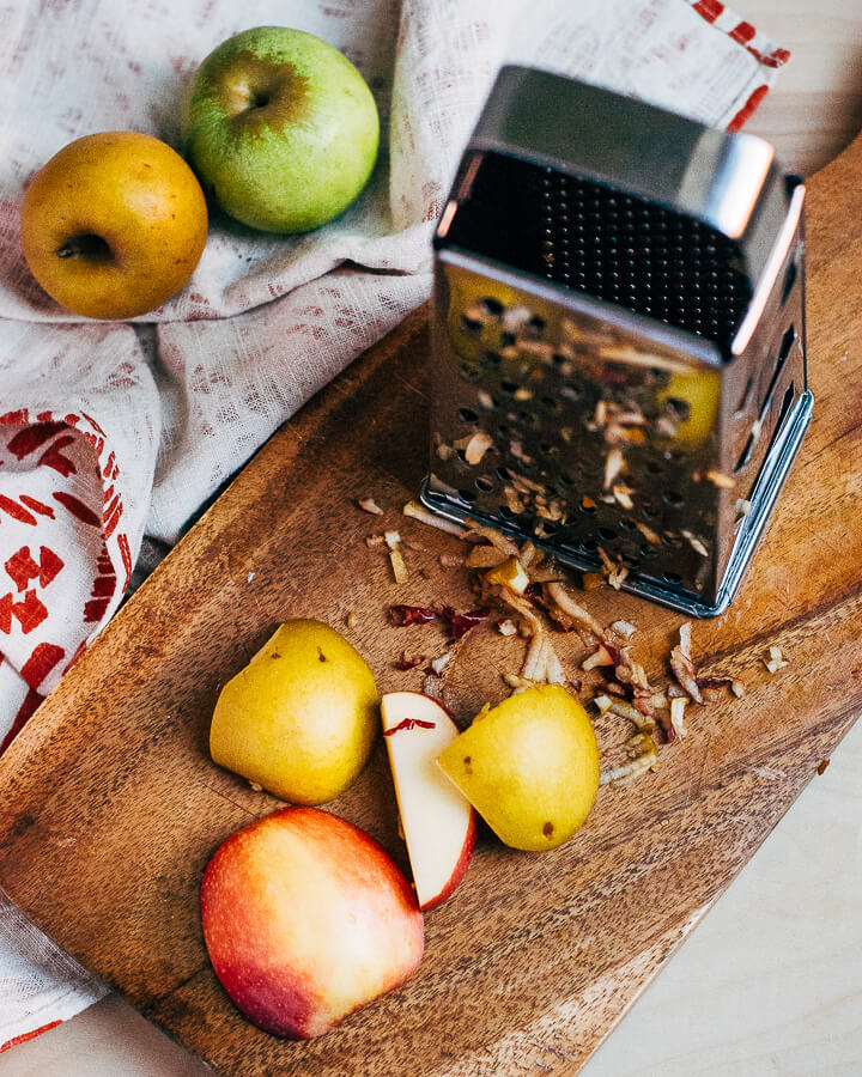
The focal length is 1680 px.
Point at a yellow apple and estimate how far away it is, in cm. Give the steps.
Position in the image: (113, 224)
Edges: (58, 300), (170, 150)
Span in the image = √((170 − 58)² + (300 − 150)²) = 187 px
True span ≈ 7.2 cm
Depth = focal length × true span ÷ span in the image = 1680 × 7.2 ÷ 187 = 64.7 cm
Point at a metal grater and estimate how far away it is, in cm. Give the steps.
Position in the image: (618, 340)
Edges: (584, 86), (651, 598)
Span in the image = √((651 − 584)² + (598 − 86)²) = 516 px
True span ≈ 16.7 cm
Depth = focal length × true span ÷ span in the image = 1680 × 16.7 ÷ 516 = 54.4 cm
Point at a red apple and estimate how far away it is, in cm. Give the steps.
Position in the image: (307, 920)
Edges: (254, 822), (354, 1009)
Span in the image = √((354 − 254)² + (1009 − 822)²) = 212 px
True span ≈ 7.1 cm
Depth = focal length × true span ÷ span in the image = 1680 × 7.1 ÷ 212 = 56.3 cm
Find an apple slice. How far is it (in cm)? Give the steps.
Position in the image: (426, 795)
Edges: (407, 692), (445, 898)
Span in the image = √((445 − 407)² + (898 − 692)²) = 209 px
True span ≈ 7.2 cm
Depth = focal length × true span ÷ span in the image = 1680 × 7.2 ÷ 209 = 57.9 cm
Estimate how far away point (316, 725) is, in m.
0.575
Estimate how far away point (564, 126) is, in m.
0.521
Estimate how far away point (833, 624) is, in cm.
60.2
